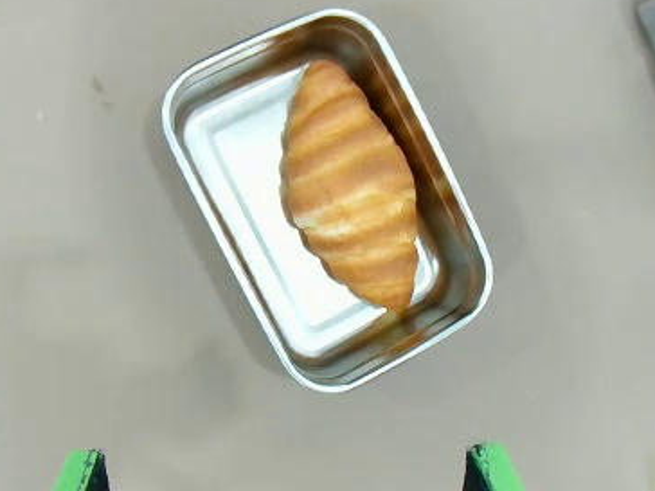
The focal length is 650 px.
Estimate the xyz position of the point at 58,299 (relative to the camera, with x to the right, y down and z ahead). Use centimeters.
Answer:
(-15.3, 3.0, 34.9)

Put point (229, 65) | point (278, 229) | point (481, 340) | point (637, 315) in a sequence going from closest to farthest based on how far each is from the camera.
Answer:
point (229, 65) < point (278, 229) < point (481, 340) < point (637, 315)

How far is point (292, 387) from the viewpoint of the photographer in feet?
1.248

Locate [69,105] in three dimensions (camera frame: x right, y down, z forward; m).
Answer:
(-0.147, -0.083, 0.351)

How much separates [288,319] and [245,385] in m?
0.047

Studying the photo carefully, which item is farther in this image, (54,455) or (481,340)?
(481,340)

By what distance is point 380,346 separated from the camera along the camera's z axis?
0.366m

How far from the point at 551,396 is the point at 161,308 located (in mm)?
265

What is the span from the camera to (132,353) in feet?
1.178

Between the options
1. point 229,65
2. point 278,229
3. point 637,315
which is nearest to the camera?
point 229,65

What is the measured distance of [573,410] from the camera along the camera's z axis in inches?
16.78

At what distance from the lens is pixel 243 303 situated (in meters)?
0.374

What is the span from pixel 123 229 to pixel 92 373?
85mm

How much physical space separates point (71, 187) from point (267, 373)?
0.516ft

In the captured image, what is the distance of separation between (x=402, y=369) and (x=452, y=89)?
17.9cm

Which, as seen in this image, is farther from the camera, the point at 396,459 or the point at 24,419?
the point at 396,459

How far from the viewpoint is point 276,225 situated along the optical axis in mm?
374

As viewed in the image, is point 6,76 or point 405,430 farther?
point 405,430

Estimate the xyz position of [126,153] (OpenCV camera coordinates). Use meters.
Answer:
(-0.114, -0.053, 0.358)

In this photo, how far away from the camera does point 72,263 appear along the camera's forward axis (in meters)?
0.351

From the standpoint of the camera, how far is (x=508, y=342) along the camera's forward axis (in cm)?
41.3

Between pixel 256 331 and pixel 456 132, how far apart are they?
17.5 cm

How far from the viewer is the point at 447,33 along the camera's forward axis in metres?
0.404
